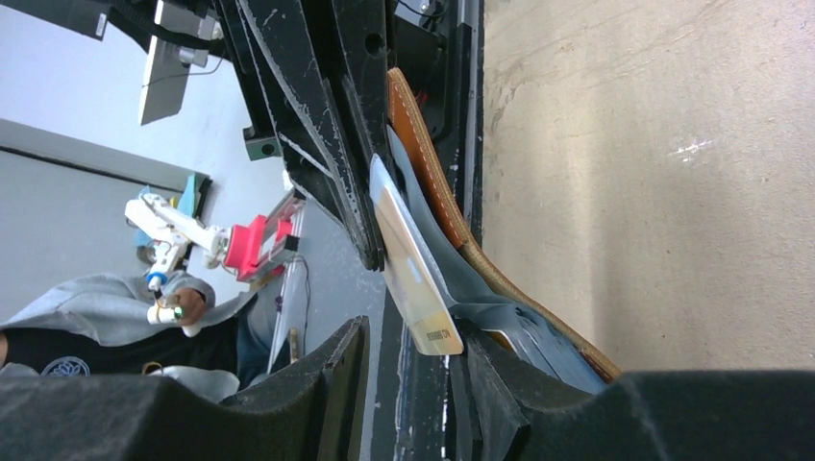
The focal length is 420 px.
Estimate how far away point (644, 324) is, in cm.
20.3
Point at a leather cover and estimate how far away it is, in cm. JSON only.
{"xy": [406, 115], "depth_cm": 12.2}
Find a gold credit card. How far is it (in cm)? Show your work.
Position in the image: (408, 279)
Edges: (371, 173), (440, 354)
Size in pixels = √((440 - 371)² + (354 - 173)²) = 194 px
True size ≈ 6.2 cm
Depth = focal length × true size / size in pixels = 420 × 6.2 / 194 = 13.4 cm
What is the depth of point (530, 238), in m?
0.286
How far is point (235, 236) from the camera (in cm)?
104.7
